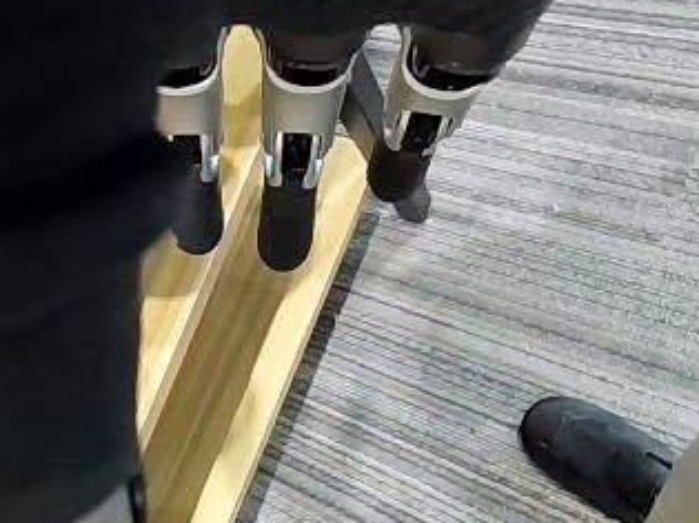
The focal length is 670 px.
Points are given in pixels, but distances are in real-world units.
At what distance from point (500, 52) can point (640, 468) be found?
0.467 meters

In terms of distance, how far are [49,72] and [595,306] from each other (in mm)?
563

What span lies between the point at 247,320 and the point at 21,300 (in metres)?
0.486

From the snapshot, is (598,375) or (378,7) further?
(598,375)

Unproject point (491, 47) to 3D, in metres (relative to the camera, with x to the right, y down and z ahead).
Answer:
(0.021, -0.033, 0.108)

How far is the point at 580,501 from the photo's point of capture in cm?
53.5

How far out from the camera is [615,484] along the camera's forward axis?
19.95 inches

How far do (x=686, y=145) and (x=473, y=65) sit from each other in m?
0.515

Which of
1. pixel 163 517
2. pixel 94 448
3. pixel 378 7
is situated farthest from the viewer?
pixel 163 517

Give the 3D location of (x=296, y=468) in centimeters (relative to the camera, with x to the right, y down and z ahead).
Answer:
(-4.9, 18.7, 59.7)

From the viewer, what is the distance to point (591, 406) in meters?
0.545

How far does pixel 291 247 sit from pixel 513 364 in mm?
429

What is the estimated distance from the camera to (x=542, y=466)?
540mm

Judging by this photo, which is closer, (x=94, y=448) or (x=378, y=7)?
(x=94, y=448)

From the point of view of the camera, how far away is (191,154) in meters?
0.133

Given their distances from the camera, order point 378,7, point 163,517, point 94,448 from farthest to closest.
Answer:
point 163,517, point 378,7, point 94,448

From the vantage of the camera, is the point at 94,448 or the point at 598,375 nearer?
the point at 94,448

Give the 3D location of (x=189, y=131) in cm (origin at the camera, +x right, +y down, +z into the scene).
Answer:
(-3.1, -2.6, 12.9)

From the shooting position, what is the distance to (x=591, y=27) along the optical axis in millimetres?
617

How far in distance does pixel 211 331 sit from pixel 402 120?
0.405m

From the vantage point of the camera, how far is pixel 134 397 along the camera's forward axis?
63 millimetres

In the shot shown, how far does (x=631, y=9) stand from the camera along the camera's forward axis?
611mm

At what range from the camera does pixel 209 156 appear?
0.451 ft
